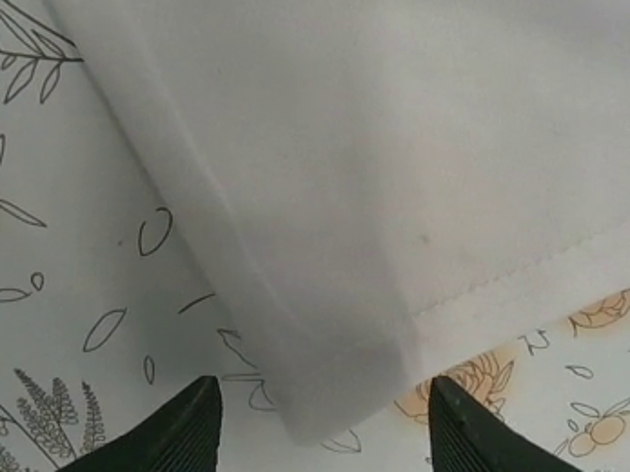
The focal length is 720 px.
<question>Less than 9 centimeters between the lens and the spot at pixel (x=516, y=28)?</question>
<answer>No.</answer>
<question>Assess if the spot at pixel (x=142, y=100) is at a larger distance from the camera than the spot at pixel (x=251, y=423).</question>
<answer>No.</answer>
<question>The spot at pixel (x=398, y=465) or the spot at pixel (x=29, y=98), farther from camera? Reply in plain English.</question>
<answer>My answer is the spot at pixel (x=398, y=465).</answer>
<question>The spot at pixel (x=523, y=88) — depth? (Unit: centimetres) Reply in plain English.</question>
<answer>The spot at pixel (x=523, y=88) sits about 13.7 centimeters away.</answer>
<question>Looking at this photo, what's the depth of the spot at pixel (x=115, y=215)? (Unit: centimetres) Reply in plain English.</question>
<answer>Looks like 13.5 centimeters.</answer>
